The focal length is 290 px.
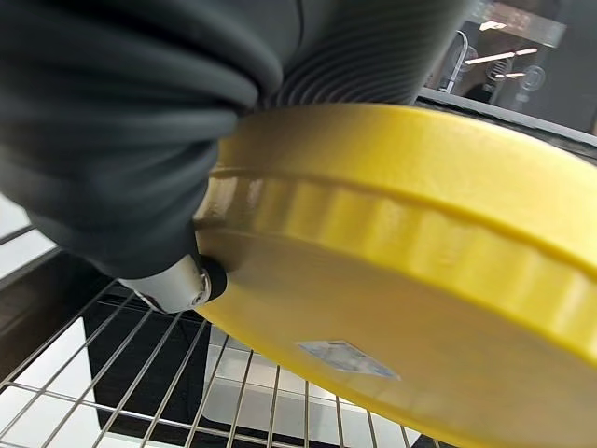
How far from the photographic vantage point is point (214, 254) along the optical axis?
10.6 centimetres

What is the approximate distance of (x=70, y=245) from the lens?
6.5 cm

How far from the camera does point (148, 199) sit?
2.35 inches

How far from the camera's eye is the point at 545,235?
0.063 m

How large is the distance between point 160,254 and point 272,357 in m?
0.144

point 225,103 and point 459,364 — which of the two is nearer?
point 225,103

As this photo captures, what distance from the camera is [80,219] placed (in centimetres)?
5.9

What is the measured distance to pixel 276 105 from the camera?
0.086 metres

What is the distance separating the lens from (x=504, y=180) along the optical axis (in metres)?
0.066

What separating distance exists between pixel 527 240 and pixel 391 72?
0.052m

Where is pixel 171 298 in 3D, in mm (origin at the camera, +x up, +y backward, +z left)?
(-19, -95, 37)

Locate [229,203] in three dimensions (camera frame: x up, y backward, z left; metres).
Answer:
(0.011, -0.089, 0.017)

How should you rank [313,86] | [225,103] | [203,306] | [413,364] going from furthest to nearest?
[203,306] > [413,364] > [313,86] > [225,103]

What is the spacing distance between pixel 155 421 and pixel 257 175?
0.868 feet

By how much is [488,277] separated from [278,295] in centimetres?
6.9

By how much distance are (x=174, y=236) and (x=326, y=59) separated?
5.8 centimetres

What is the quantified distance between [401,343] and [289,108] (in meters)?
0.084

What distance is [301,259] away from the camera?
0.275 ft

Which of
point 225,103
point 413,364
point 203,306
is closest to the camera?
point 225,103

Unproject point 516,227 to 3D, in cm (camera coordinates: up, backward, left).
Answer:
(0.3, -6.4, -5.1)

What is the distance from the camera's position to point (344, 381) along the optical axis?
0.609ft

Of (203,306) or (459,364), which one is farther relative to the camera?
(203,306)

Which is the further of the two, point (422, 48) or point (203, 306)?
point (203, 306)
